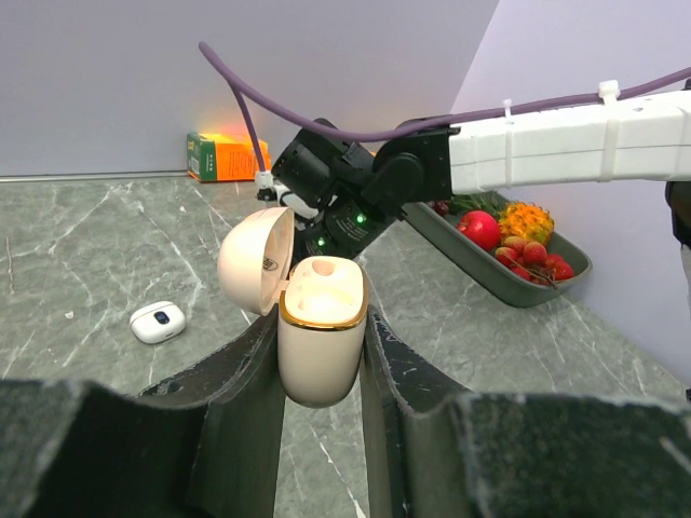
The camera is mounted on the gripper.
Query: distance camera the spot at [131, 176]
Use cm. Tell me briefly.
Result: The spot at [131, 176] lies at roughly 69.5 centimeters from the camera.
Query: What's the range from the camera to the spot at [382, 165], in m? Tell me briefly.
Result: The spot at [382, 165] is at a depth of 0.356 meters.
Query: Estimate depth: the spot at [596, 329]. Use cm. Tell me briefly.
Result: The range from the camera to the spot at [596, 329] is 72.4 centimeters.
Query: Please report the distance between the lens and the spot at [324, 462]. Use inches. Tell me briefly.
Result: From the viewpoint of this photo, the spot at [324, 462] is 15.9 inches away.
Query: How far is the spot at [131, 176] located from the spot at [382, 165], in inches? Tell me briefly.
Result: The real-world distance between the spot at [131, 176] and the spot at [382, 165] is approximately 20.3 inches.
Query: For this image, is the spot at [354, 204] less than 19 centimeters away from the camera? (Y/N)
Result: N.
